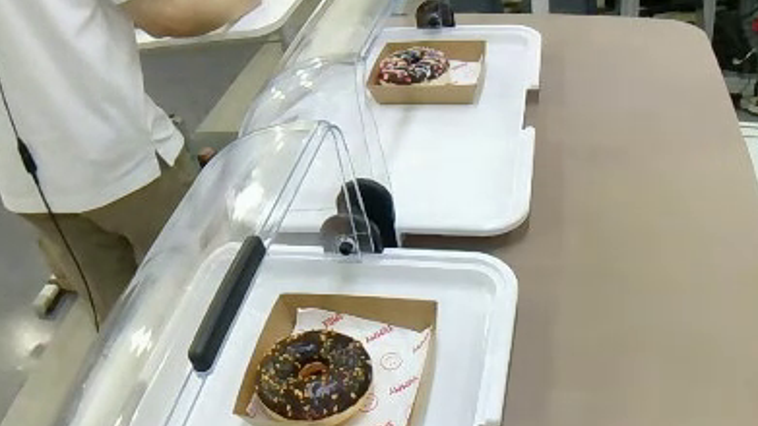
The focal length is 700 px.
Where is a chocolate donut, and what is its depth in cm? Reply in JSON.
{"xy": [315, 380], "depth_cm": 54.5}
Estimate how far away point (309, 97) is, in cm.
58.3
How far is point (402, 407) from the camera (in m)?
0.538
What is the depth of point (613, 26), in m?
0.986
